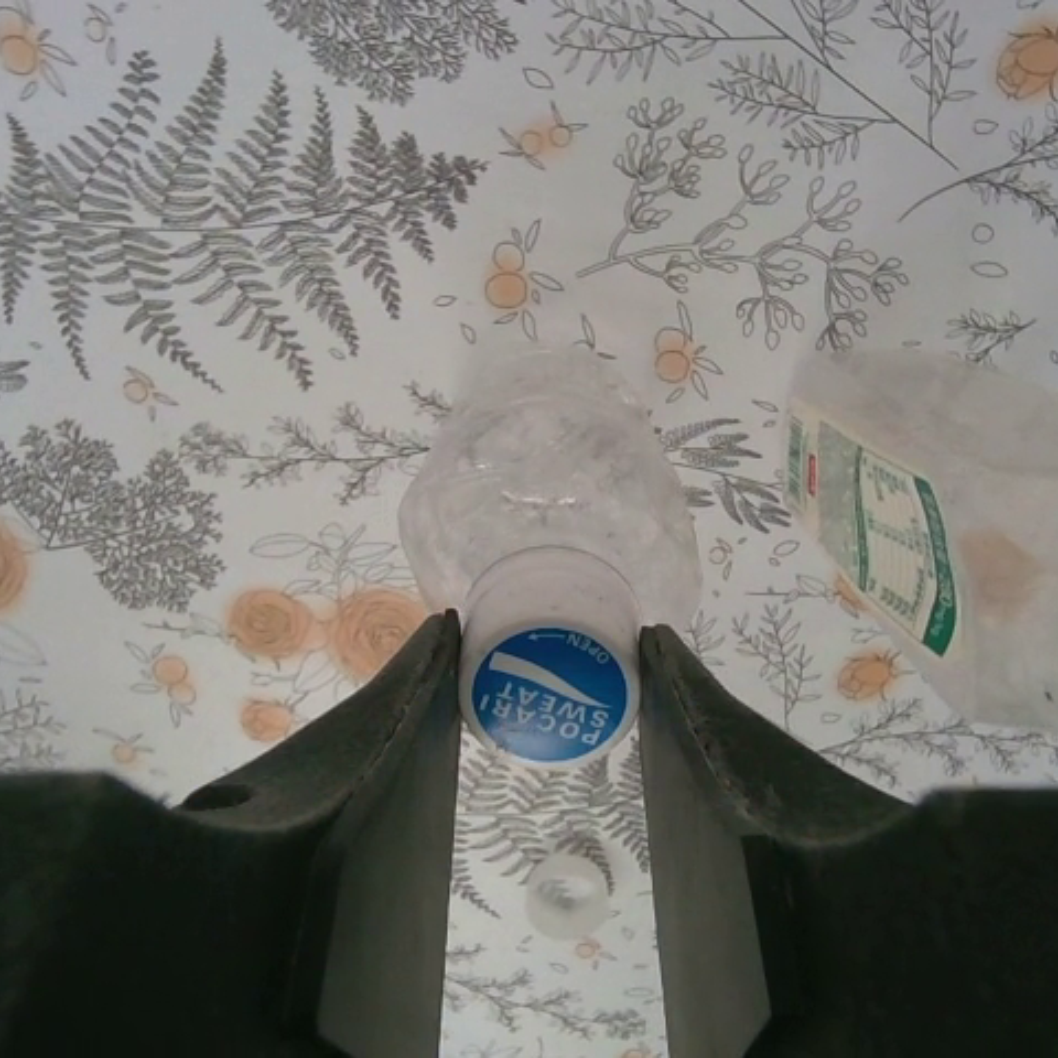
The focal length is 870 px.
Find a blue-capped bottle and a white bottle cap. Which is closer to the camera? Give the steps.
Blue-capped bottle: pixel (543, 516), depth ≈ 16.6 cm
White bottle cap: pixel (547, 688), depth ≈ 13.4 cm
Depths: 13.4 < 16.6
Closer to the camera: white bottle cap
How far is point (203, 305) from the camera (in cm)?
27.3
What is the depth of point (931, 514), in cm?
17.7
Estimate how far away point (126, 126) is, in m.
0.256
